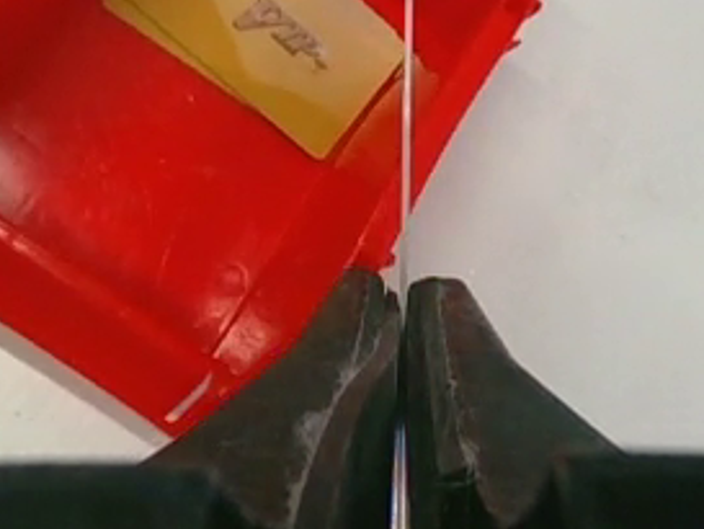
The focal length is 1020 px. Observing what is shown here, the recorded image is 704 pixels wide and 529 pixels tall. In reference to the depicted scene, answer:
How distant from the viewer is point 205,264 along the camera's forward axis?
0.316m

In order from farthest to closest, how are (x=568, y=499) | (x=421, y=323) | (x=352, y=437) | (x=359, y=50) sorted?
1. (x=359, y=50)
2. (x=421, y=323)
3. (x=352, y=437)
4. (x=568, y=499)

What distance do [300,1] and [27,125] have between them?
0.096m

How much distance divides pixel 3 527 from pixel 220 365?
0.808 ft

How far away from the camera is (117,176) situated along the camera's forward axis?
31.0 cm

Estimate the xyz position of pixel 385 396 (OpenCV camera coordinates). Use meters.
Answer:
(0.003, 0.013, 0.101)

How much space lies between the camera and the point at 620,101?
383 millimetres

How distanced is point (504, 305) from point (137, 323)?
140 mm

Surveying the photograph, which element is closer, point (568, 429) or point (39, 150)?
point (568, 429)

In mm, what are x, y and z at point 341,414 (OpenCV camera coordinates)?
(-1, 13, 91)

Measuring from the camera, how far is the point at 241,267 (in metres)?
0.320

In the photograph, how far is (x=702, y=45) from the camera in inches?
15.76

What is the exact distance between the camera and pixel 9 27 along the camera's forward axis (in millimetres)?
256

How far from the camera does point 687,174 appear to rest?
390 mm

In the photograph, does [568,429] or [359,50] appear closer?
[568,429]

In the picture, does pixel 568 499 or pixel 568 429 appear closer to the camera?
pixel 568 499

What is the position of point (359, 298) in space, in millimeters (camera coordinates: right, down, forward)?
(1, 4, 127)

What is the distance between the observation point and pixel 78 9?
1.014 ft

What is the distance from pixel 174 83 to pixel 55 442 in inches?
4.42

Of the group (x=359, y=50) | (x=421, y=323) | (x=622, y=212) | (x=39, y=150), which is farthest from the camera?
(x=622, y=212)

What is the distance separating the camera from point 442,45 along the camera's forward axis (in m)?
0.337

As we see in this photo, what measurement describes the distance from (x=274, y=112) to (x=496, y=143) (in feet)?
0.279

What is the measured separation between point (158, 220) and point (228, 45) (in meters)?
0.061
